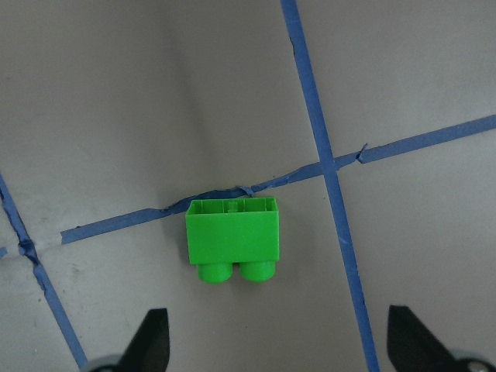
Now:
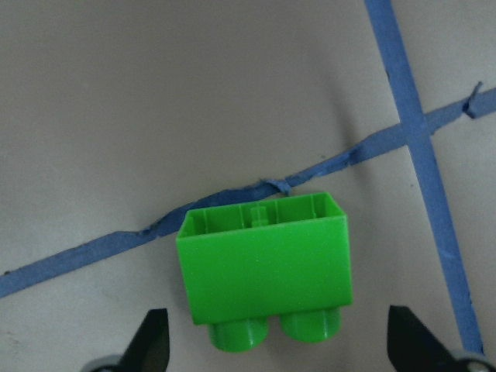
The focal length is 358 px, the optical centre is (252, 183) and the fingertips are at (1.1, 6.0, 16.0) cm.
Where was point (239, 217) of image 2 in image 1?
[222, 206]
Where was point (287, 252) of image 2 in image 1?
[245, 228]
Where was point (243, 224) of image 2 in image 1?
[223, 210]
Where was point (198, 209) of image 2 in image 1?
[198, 200]
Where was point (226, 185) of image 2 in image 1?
[215, 187]
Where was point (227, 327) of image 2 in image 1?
[208, 267]
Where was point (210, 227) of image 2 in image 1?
[204, 210]
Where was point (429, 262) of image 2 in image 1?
[332, 244]
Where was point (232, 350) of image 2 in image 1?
[209, 281]
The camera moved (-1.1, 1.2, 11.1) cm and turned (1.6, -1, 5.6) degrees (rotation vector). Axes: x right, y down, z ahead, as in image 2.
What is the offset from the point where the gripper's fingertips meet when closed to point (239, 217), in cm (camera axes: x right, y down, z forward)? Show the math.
Match in image 1: (222, 206)
Lens distortion: small
Corrected for the turn = (222, 206) rotated by (-1.6, 1, -5.6) degrees = (231, 219)
Parallax in x = 231 − 239 = -8 px, too small to triangulate
Depth by eye ≈ 14.9 cm
Right of the camera = (x − centre x) × depth / focal length = (239 − 252) × 14.9 / 358 = -0.5 cm
Down from the camera = (y − centre y) × depth / focal length = (217 − 183) × 14.9 / 358 = 1.4 cm
Offset = (right, down, depth) − fingertips = (-0.5, 1.4, 14.9) − (1.1, 6.0, 16.0) = (-1.6, -4.6, -1.1) cm
Between the fingers? no
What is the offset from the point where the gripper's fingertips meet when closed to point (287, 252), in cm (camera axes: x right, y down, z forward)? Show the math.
Match in image 1: (245, 228)
Lens distortion: small
Corrected for the turn = (245, 228) rotated by (-1.6, 1, -5.6) degrees = (256, 238)
Parallax in x = 256 − 287 = -31 px
Pixels from centre = 256 − 252 = 4 px
Depth = (focal length × move right − pixels from centre × move ahead) / parallax = (358 × (-1.1) − 4 × 11.1) / (-31) = (-393.8 − 44.4) / (-31) = -438.2 / (-31) = 14.1 cm
Right of the camera = (x − centre x) × depth / focal length = (287 − 252) × 14.1 / 358 = 1.4 cm
Down from the camera = (y − centre y) × depth / focal length = (252 − 183) × 14.1 / 358 = 2.7 cm
Offset = (right, down, depth) − fingertips = (1.4, 2.7, 14.1) − (1.1, 6.0, 16.0) = (0.3, -3.3, -1.9) cm
Between the fingers? no
